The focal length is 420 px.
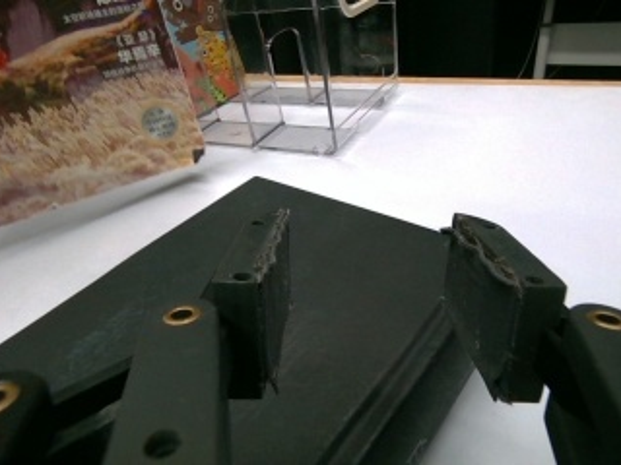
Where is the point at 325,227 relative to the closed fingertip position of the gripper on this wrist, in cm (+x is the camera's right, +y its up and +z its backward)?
(-0.8, 0.9, -8.5)

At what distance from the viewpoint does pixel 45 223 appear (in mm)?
329

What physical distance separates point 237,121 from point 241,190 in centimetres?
21.5

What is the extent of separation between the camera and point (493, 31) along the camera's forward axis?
144.6cm

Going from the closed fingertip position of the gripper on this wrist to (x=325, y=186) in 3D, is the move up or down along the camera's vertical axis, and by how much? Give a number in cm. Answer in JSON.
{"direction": "up", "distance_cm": 3.9}

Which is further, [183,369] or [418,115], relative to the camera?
[418,115]

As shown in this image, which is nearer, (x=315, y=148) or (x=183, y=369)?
(x=183, y=369)

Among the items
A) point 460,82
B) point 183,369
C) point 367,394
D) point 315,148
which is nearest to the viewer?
point 183,369

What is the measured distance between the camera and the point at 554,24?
1.553 metres

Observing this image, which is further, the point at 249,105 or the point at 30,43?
the point at 249,105

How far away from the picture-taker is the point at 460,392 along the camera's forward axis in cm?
14.9

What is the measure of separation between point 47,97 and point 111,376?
27.6cm

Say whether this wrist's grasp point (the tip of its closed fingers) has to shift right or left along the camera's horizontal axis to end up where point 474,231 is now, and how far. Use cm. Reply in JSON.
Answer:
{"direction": "right", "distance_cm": 2.0}

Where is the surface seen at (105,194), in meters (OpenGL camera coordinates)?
(-0.166, 0.031, -0.352)

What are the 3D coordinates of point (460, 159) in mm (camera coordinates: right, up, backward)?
(110, 53, -301)

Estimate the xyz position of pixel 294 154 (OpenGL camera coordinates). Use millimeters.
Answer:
(-13, 65, -352)

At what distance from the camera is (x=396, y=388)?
0.124 m

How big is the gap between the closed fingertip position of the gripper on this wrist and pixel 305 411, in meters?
0.051

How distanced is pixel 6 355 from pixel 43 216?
0.205m

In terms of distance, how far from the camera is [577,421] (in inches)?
2.46

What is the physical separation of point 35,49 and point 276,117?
8.03 inches

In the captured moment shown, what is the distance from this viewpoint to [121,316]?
17.3 centimetres

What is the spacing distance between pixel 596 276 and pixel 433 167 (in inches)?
5.24

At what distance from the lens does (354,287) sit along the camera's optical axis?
0.530 ft

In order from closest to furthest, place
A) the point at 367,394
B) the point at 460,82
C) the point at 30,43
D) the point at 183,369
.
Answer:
the point at 183,369 → the point at 367,394 → the point at 30,43 → the point at 460,82

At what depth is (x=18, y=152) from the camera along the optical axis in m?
0.285

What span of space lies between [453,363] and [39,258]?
27.4 centimetres
